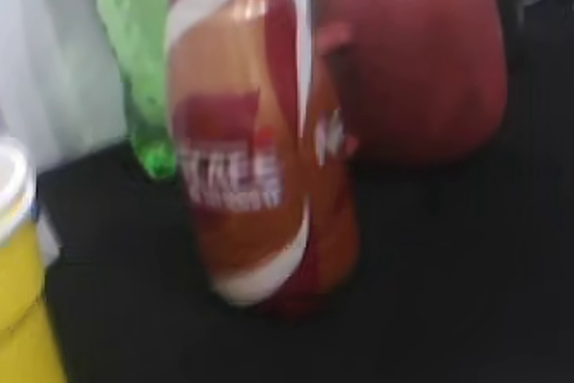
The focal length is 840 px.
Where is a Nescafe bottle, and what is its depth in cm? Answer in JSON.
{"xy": [263, 162], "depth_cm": 25.8}
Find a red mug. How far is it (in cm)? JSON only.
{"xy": [404, 9], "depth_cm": 33.5}
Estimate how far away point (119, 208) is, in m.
0.365
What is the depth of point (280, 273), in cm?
27.7
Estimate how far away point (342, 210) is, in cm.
28.5
